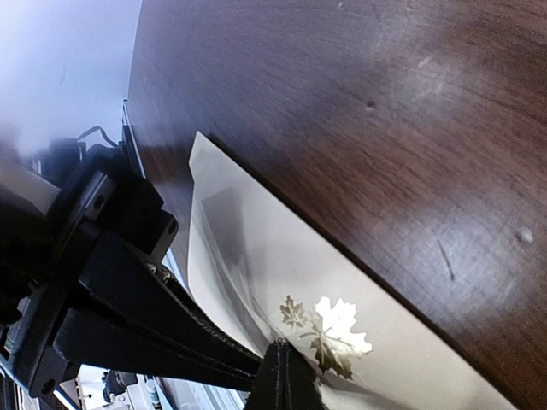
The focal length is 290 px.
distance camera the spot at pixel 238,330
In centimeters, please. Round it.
13 cm
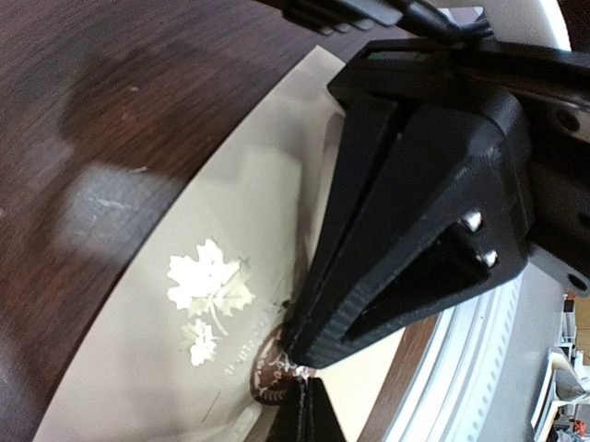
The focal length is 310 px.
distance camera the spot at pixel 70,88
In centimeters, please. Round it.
6 cm
